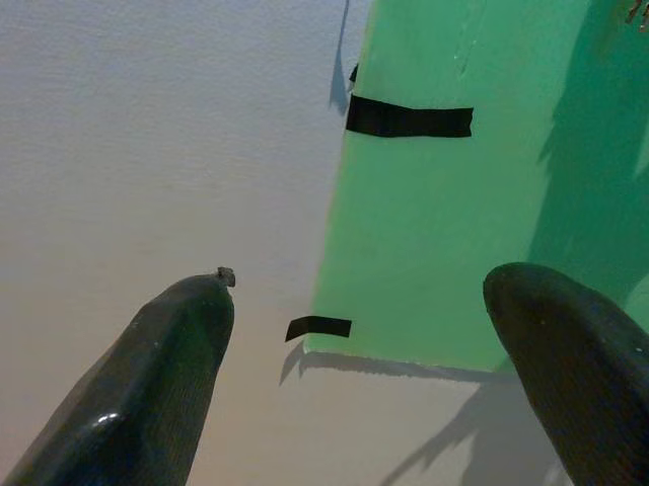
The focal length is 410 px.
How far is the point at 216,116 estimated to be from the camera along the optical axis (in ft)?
0.735

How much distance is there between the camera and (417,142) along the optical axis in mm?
222

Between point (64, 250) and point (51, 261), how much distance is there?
0.051 feet

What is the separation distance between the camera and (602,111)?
0.210 meters

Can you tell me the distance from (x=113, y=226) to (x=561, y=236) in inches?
11.07

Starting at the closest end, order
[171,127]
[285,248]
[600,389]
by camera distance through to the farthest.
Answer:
[600,389] → [171,127] → [285,248]

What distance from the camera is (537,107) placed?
0.689ft

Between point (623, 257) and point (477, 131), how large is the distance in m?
0.134

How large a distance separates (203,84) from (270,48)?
41 millimetres

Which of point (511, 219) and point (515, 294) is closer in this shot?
point (515, 294)

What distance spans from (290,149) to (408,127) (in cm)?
6.5

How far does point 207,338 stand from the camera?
0.270 ft

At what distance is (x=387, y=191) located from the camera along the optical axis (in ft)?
0.786

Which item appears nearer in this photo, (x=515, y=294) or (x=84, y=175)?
(x=515, y=294)

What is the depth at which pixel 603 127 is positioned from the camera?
0.214 metres

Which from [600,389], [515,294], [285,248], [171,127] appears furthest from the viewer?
[285,248]

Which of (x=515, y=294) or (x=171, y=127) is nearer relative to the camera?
(x=515, y=294)

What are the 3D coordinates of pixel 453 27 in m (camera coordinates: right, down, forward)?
(0.058, -0.100, 0.191)

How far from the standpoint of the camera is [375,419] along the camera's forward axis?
0.373m

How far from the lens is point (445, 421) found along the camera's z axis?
372 millimetres

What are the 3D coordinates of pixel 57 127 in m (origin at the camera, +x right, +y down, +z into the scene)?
(-0.152, -0.065, 0.230)

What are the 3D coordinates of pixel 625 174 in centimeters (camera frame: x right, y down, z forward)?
(16.5, -3.8, 22.8)

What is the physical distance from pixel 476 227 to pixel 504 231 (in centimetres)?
1.8
